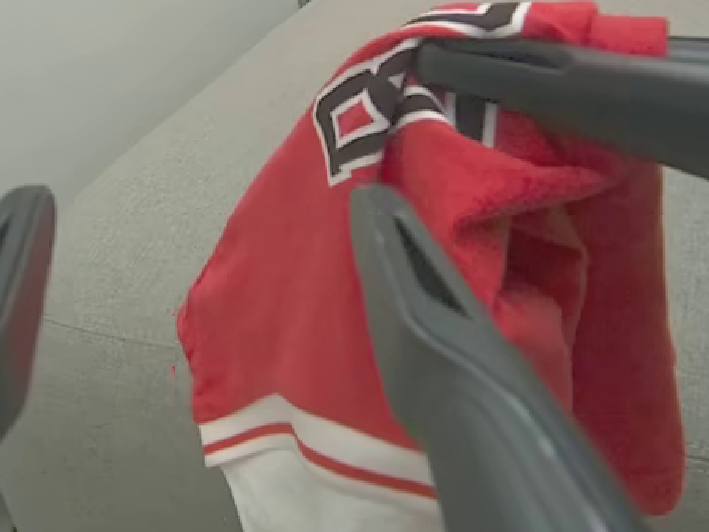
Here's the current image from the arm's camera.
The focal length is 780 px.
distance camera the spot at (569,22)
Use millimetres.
Around 159 millimetres.
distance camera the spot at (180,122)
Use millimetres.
Around 657 millimetres.
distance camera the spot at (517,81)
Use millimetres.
Around 155 millimetres.
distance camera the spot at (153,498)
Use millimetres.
Around 449 millimetres.
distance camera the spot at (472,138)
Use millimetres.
Around 160 millimetres.
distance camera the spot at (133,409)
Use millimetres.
Around 433 millimetres.
